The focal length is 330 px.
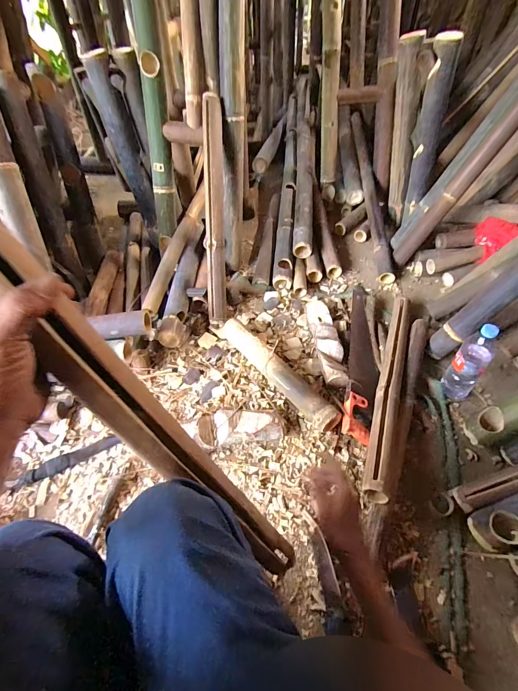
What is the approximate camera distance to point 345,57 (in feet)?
3.99

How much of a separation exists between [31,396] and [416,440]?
76.9 cm

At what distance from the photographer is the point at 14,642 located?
0.26 meters

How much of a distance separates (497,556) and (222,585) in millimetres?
620

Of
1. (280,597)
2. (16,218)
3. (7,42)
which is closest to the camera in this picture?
(280,597)

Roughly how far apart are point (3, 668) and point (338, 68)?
1671 millimetres

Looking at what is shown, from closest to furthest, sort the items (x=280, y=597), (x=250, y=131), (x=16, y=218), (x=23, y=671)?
1. (x=23, y=671)
2. (x=280, y=597)
3. (x=16, y=218)
4. (x=250, y=131)

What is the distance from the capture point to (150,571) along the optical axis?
11.08 inches

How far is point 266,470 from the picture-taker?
0.76 meters

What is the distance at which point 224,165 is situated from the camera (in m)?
1.03

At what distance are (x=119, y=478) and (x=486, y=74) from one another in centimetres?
197.0

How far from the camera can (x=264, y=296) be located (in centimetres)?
112.5

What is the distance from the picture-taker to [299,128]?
65.56 inches

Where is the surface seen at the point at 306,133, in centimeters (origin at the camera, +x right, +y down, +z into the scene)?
(23.1, -102.9, 161.3)

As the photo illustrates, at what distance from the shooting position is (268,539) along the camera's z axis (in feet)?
1.57

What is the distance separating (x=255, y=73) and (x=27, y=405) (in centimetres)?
261.5

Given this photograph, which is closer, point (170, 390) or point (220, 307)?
point (170, 390)

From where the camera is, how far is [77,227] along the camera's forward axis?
3.593ft

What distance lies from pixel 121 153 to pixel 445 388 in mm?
1167

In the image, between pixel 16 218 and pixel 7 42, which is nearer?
pixel 16 218

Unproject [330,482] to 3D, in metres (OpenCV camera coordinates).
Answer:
(0.109, 0.207, 0.503)

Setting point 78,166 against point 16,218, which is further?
point 78,166

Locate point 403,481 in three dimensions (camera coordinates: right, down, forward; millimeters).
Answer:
(312, 293, 717)
